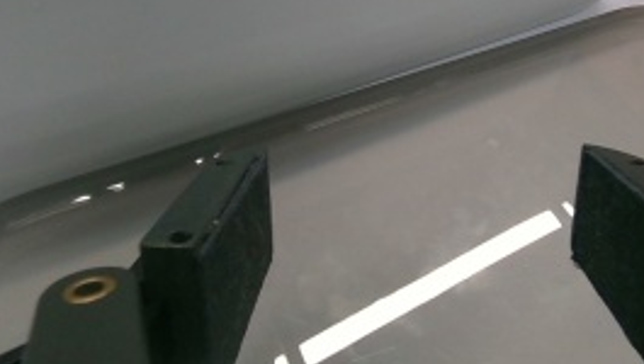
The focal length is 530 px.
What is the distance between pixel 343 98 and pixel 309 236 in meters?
0.055

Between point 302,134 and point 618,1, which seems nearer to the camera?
point 302,134

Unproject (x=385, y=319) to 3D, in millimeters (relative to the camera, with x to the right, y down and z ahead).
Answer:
(17, 37, 144)

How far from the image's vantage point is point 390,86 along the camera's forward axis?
19.1cm

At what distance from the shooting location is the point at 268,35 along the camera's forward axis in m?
0.148

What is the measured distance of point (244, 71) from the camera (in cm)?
15.6

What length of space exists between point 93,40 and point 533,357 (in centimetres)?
13.6

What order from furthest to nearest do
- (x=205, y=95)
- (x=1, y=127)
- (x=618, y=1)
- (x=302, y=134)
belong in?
(x=618, y=1) → (x=302, y=134) → (x=205, y=95) → (x=1, y=127)

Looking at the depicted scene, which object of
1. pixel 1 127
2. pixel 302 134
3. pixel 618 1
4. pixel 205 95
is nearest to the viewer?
pixel 1 127

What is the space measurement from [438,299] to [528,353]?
27mm

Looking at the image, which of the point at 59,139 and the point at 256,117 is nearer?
the point at 59,139

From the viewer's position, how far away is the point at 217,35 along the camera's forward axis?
0.140 metres

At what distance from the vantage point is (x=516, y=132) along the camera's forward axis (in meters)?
0.185

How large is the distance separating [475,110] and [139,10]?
120mm

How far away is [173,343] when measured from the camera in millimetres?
75

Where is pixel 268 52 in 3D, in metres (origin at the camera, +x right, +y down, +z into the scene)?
(-0.015, -0.038, 0.154)

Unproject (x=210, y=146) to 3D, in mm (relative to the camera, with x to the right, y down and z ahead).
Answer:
(-35, -11, 171)

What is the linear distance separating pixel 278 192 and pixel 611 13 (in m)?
0.173

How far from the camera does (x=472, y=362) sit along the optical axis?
13.8cm

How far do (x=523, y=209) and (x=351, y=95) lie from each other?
0.071m

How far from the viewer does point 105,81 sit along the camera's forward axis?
5.37 inches

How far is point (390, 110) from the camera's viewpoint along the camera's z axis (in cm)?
18.8
